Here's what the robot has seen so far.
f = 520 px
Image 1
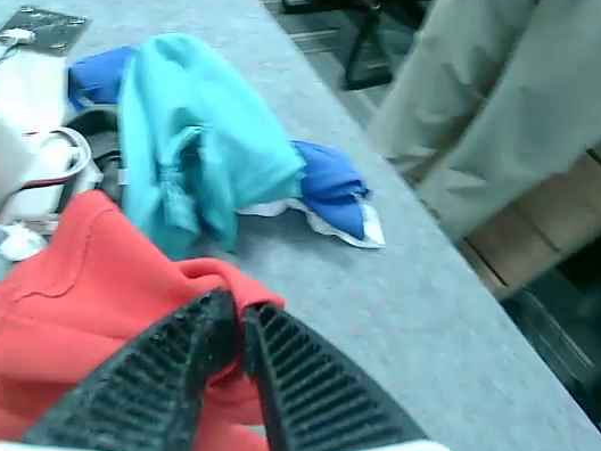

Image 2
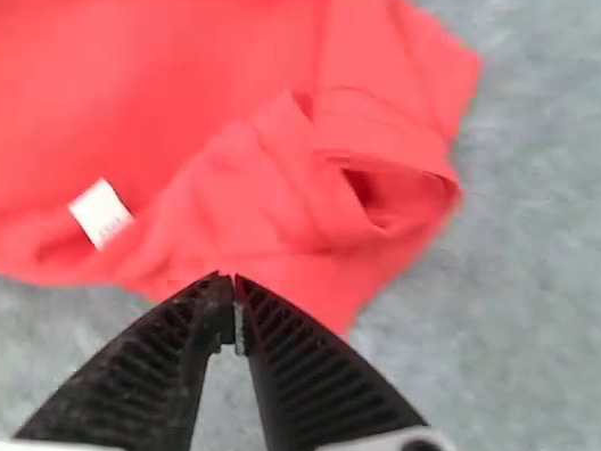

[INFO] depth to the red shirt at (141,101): 175 millimeters.
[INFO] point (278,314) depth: 118 millimeters.
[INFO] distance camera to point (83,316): 190 millimeters.
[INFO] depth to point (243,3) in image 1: 694 millimeters.
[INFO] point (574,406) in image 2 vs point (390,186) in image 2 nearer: Point (390,186) in image 2.
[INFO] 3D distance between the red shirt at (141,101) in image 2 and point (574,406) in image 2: 235 millimeters.
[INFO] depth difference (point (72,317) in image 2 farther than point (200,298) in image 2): 68 millimeters.
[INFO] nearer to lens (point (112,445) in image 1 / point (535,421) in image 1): Point (112,445) in image 1.
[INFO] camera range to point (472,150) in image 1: 855 millimeters.
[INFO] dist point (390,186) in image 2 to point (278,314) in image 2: 93 millimeters.
